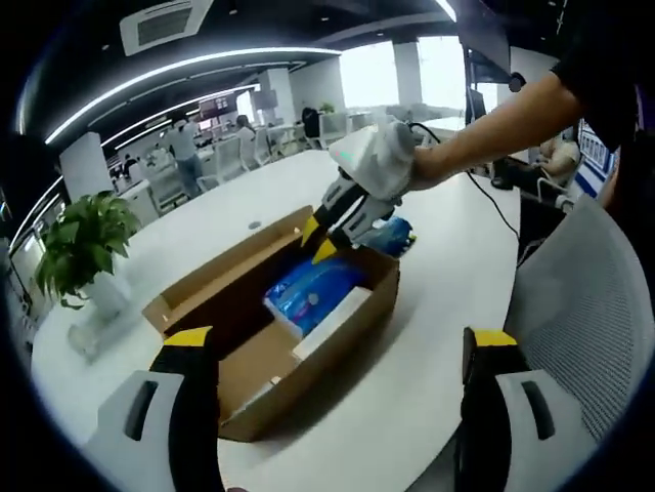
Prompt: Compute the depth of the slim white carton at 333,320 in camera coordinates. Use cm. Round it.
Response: Maybe 23 cm.

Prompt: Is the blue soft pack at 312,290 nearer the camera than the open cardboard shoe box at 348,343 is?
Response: No

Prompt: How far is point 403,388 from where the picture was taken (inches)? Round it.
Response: 8 in.

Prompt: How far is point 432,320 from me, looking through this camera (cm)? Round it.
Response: It's about 28 cm away.

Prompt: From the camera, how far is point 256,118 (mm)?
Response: I'd say 3425 mm.

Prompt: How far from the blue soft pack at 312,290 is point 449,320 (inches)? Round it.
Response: roughly 8 in

